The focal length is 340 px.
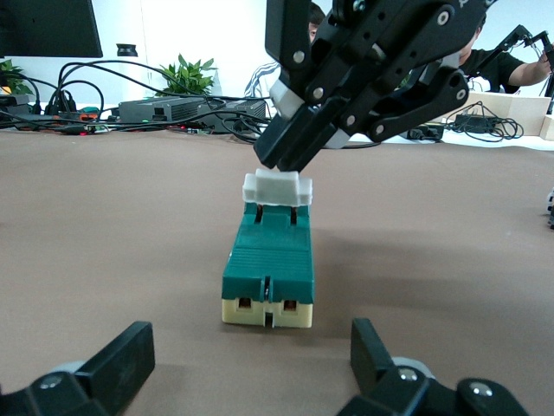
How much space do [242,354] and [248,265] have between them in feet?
0.13

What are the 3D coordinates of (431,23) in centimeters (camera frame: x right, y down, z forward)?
(7.4, -9.1, 16.1)

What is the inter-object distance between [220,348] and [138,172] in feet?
1.06

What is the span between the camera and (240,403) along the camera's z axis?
0.13 m

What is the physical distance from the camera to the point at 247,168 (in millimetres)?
444

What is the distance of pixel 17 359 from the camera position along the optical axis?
14.3cm

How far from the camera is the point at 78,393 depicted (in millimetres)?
95

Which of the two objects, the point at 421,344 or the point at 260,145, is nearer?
the point at 421,344

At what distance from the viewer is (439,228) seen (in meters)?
0.28

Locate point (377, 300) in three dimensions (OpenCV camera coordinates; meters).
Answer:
(0.055, 0.049, 0.188)

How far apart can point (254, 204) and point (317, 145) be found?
57 millimetres

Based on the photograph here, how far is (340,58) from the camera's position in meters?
0.17

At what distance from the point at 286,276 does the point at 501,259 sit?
17.1 cm

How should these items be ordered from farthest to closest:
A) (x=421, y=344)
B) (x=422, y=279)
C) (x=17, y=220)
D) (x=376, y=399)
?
(x=17, y=220)
(x=422, y=279)
(x=421, y=344)
(x=376, y=399)

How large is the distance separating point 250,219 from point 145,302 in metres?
0.08

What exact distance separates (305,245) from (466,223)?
0.18 meters

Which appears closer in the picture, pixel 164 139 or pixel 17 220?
pixel 17 220

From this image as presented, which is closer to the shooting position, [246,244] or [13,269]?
[246,244]

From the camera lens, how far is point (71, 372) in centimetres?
10.3

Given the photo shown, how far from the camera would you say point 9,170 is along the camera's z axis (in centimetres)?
41.0

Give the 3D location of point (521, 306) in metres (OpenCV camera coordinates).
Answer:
(0.134, 0.052, 0.185)

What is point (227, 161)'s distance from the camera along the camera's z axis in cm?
47.8

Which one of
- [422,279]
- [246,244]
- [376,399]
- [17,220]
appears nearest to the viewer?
[376,399]
